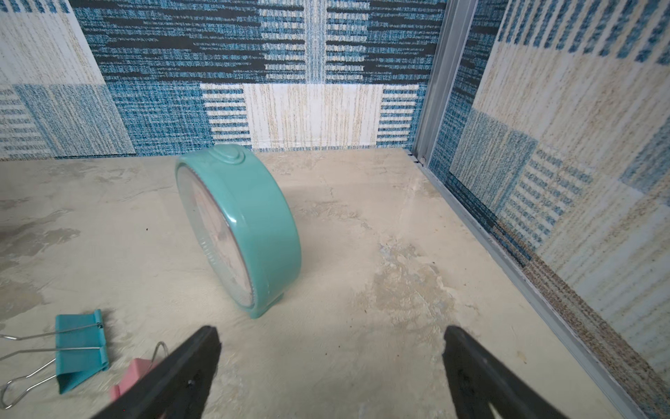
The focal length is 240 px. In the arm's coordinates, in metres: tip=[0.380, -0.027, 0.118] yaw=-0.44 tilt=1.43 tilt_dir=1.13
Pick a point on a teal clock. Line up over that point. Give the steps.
Teal clock: at (253, 233)
Where the gripper would land: below the image
Error right in the image ~ -0.048 m
Error up in the image ~ 0.060 m
Image right, in the arm's axes = (cos(yaw), sin(yaw)) = (cos(-0.44), sin(-0.44)) = (0.905, -0.426)
Image up, in the arm's axes = (-sin(yaw), cos(yaw)) = (0.426, 0.905)
Move = error right * image right + error up * image up = -0.048 * (0.905, -0.426) + 0.060 * (0.426, 0.905) = (-0.018, 0.075) m
New position = tip + move = (0.380, -0.027) + (-0.018, 0.075) = (0.362, 0.048) m
Length of the move = sqrt((-0.018)**2 + 0.075**2) = 0.077 m
Already lined up (within 0.02 m)? 0.077 >= 0.02, so no
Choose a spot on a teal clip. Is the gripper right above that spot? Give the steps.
Teal clip: at (81, 348)
Where the gripper would land: below the image
Error right in the image ~ -0.185 m
Error up in the image ~ 0.038 m
Image right, in the arm's axes = (cos(yaw), sin(yaw)) = (cos(-0.44), sin(-0.44)) = (0.905, -0.426)
Image up, in the arm's axes = (-sin(yaw), cos(yaw)) = (0.426, 0.905)
Move = error right * image right + error up * image up = -0.185 * (0.905, -0.426) + 0.038 * (0.426, 0.905) = (-0.151, 0.113) m
New position = tip + move = (0.380, -0.027) + (-0.151, 0.113) = (0.229, 0.086) m
Length of the move = sqrt((-0.151)**2 + 0.113**2) = 0.189 m
Lined up (within 0.02 m)? 0.189 >= 0.02, so no
